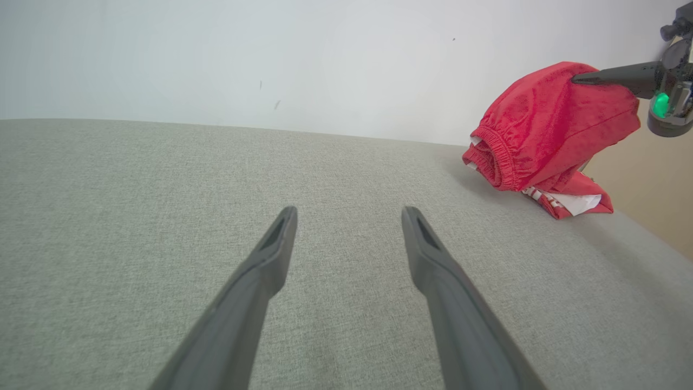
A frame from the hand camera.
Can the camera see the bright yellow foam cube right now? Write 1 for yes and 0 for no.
0
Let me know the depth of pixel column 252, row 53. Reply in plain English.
Close to 45.4 centimetres.
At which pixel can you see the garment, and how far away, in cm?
column 533, row 129, 31.4 centimetres
